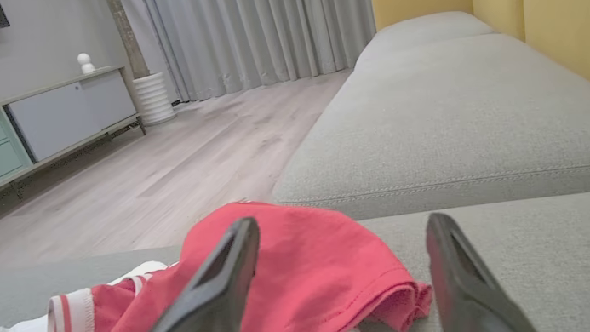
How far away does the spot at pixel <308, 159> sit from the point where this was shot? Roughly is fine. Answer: 68 cm
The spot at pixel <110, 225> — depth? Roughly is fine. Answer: 166 cm
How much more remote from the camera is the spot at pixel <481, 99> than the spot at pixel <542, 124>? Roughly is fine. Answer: 13 cm
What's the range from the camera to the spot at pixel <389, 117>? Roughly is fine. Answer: 71 cm
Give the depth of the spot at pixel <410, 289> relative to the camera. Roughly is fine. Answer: 22 cm
